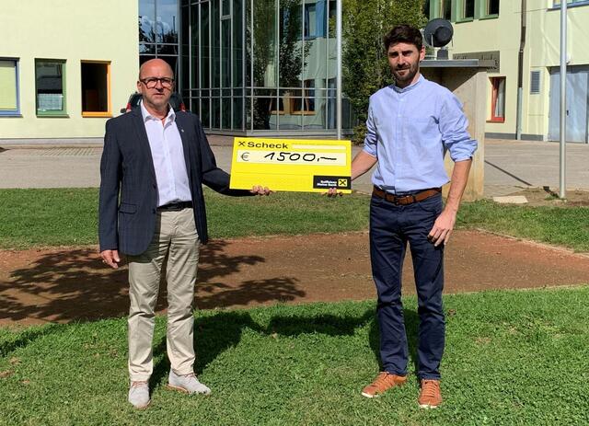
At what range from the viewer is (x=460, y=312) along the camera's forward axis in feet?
20.6

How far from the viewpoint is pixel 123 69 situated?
1107 inches

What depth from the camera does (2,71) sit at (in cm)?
2650

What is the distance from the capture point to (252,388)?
468cm

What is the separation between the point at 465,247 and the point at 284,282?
315 cm

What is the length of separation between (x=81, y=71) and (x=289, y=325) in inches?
937

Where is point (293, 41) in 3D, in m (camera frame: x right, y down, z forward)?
(-0.05, -6.19, 27.53)

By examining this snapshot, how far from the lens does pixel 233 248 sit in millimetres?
9758

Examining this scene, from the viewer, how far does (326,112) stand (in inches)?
1104

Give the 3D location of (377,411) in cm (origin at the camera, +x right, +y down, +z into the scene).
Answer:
(47, 113, 433)

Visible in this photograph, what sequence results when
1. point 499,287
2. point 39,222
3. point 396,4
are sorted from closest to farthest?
point 499,287 < point 39,222 < point 396,4

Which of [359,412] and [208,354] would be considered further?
[208,354]

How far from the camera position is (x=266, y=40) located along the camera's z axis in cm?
2744

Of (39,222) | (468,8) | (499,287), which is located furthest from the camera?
(468,8)

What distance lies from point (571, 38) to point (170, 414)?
99.4 feet

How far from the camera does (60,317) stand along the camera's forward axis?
655 centimetres

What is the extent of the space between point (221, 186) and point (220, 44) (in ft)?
83.2

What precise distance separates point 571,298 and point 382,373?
2824 mm

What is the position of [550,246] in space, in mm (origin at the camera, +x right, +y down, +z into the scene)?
(3399, 439, 10102)

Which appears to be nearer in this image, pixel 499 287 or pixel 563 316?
pixel 563 316

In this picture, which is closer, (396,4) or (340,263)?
(340,263)

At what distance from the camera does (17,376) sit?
4879 millimetres

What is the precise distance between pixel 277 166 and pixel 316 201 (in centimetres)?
901
